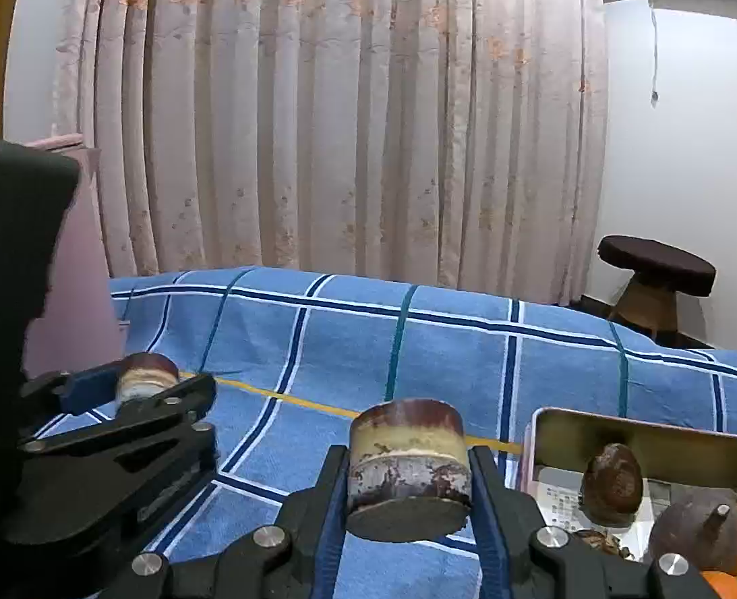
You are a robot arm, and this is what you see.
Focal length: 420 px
**Estimate the camera's range to the spot at (x=691, y=426). Measure in cm.**
19.7 cm

**is the spot at (x=636, y=426) nearer to camera compared to the spot at (x=193, y=324)
Yes or no?**
yes

**Is it the spot at (x=511, y=577) or the spot at (x=223, y=168) that's closer to the camera?**
the spot at (x=511, y=577)

**Measure how far the spot at (x=193, y=324) and the spot at (x=555, y=56) are from each other. Measure in cm.**
198.9 cm

**Work out how far the spot at (x=555, y=56) is from the camera's viewpoint. Measure in cm.**
157.7 cm

**The spot at (x=690, y=189) is how far from the spot at (x=223, y=168) (cm)?**
224.6 cm

**Guess how far the spot at (x=690, y=189) is from the lens. Measure in cm.**
170.7 cm

